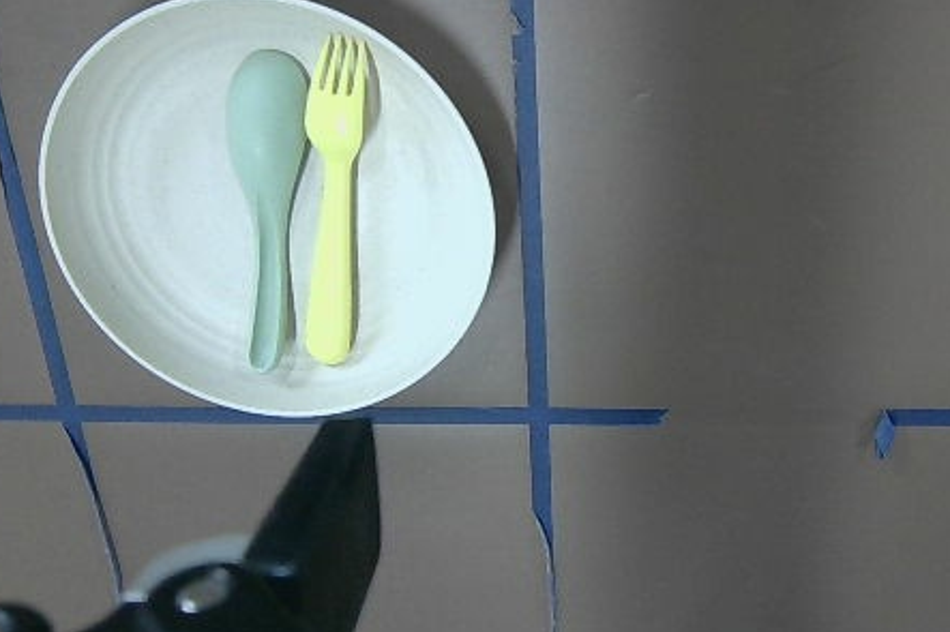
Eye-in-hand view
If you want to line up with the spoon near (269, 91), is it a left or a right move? left
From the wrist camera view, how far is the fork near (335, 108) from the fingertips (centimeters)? approximately 30.1 centimeters
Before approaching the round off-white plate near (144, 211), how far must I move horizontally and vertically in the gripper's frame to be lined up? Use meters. 0.228 meters to the left, then 0.030 meters down
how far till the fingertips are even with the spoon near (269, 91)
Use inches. approximately 11.0 inches
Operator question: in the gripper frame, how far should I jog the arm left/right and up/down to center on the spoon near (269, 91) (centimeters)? 16.1 centimeters to the left, then 2.6 centimeters up
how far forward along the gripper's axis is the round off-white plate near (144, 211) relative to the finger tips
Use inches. approximately 11.6 inches
